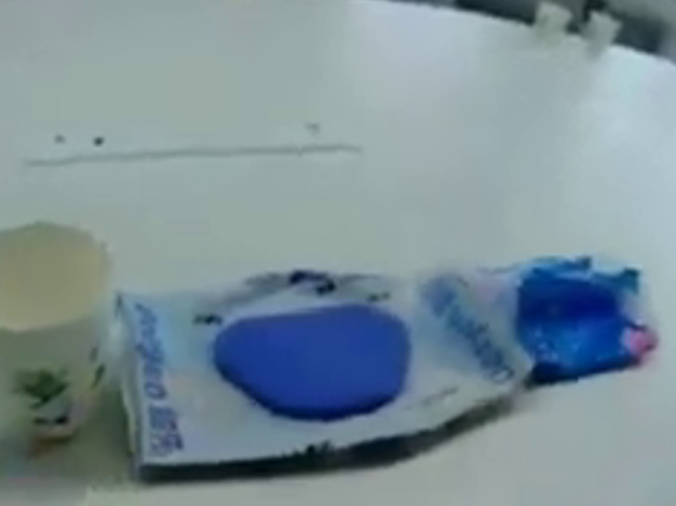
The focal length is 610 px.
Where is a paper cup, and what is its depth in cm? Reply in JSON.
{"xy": [38, 323], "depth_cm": 22.1}
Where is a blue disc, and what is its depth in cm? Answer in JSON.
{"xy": [309, 360], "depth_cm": 31.5}
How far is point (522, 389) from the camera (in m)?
0.343
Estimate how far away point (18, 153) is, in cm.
44.1
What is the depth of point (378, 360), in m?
0.324
